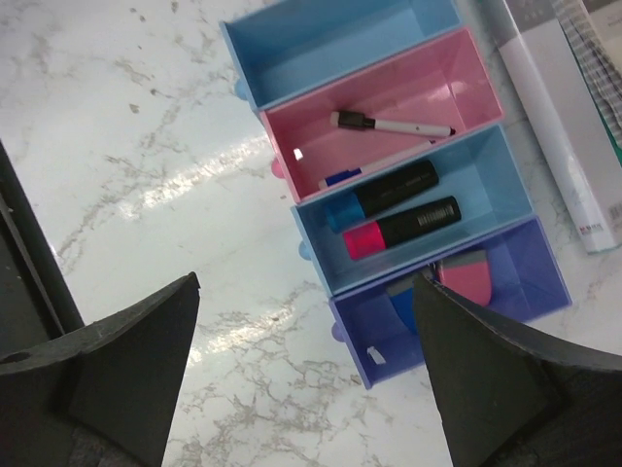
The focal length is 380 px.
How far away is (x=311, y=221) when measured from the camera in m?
0.33

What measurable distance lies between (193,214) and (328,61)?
0.19 metres

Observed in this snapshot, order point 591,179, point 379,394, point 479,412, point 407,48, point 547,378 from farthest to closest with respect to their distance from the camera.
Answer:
point 379,394, point 591,179, point 407,48, point 479,412, point 547,378

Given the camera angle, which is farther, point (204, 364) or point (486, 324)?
point (204, 364)

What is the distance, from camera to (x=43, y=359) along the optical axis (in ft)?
0.24

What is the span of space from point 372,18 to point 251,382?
0.36 meters

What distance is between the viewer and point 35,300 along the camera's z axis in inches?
14.99

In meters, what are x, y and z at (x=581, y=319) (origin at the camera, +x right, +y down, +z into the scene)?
(0.252, 0.079, 0.348)

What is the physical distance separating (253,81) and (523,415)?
31.7 cm

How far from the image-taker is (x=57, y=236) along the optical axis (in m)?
0.38

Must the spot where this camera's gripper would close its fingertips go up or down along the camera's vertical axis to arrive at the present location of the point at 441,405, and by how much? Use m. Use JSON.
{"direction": "down", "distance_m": 0.033}

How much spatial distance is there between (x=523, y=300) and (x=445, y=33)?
22.5 cm

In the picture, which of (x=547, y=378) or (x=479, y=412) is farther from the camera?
(x=479, y=412)

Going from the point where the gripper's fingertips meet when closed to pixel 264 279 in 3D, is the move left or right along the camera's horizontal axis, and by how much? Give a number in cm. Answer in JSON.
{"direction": "left", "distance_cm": 4.1}

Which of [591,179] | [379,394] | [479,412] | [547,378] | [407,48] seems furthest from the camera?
[379,394]

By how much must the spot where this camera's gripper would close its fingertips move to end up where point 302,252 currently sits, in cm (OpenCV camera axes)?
(-0.4, -0.5, 17.6)

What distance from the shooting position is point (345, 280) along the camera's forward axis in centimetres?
31.4

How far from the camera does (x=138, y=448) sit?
9.9 centimetres

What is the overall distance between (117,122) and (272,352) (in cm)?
27.2

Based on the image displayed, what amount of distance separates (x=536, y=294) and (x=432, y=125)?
173 mm

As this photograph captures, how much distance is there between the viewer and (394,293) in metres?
0.33

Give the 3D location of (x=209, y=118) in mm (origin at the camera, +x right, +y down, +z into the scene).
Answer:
(-96, -111, 364)

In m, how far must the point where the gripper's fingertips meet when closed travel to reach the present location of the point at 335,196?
0.18

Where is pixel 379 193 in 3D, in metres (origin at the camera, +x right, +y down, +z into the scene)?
(0.062, -0.036, 0.337)

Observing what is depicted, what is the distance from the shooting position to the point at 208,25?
0.36 metres

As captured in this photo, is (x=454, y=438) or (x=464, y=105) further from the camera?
(x=464, y=105)

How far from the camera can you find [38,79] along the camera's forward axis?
0.37m
